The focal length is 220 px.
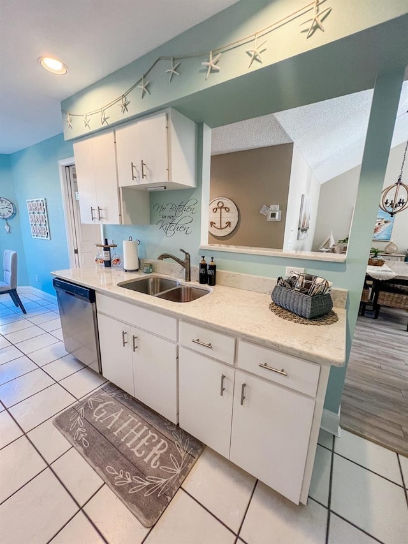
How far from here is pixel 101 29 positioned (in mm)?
1305

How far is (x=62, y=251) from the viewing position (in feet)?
11.6

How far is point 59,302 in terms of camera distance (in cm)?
212

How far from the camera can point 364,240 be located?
130cm

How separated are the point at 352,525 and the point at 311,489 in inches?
7.9

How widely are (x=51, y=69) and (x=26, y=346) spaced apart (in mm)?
2692

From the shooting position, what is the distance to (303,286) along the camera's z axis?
1255 millimetres

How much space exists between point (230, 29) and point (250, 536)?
253 centimetres

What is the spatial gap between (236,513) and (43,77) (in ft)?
10.5

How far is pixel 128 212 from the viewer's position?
2008 millimetres

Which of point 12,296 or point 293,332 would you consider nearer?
point 293,332

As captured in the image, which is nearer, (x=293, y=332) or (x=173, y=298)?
(x=293, y=332)

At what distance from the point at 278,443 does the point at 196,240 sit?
1471mm

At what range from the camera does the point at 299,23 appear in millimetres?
983

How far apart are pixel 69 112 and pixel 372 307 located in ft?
16.9

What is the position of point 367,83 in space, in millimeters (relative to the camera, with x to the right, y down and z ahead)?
(895, -1033, 1192)

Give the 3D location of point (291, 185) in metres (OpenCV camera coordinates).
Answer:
(1.20, -1.18, 2.99)

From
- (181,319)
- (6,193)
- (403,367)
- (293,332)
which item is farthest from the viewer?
(6,193)

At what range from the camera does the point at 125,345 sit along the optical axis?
1.64 meters

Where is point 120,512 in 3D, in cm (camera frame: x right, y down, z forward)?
(-42, 122, 110)

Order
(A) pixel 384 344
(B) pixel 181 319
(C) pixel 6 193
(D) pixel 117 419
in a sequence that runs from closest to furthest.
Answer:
(B) pixel 181 319 < (D) pixel 117 419 < (A) pixel 384 344 < (C) pixel 6 193

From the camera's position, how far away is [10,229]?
4.00m

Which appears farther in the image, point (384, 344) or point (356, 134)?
point (356, 134)
